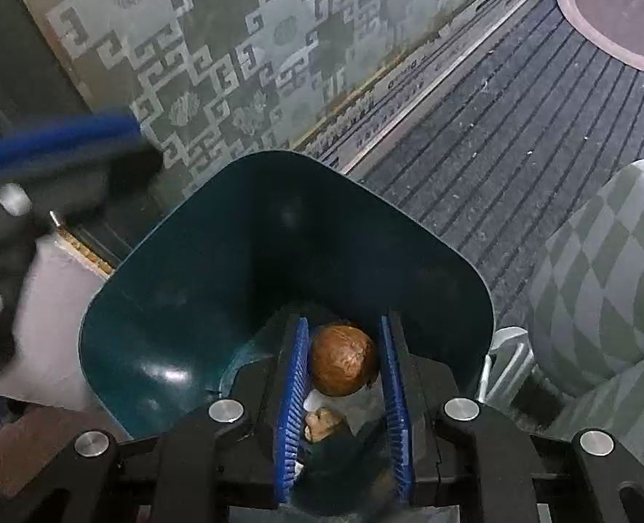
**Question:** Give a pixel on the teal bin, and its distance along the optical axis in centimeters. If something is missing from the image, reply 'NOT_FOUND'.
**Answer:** (199,272), 37cm

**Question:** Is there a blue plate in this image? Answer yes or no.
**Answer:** no

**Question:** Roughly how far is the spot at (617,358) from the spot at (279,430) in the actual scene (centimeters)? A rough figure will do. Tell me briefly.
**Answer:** Approximately 18cm.

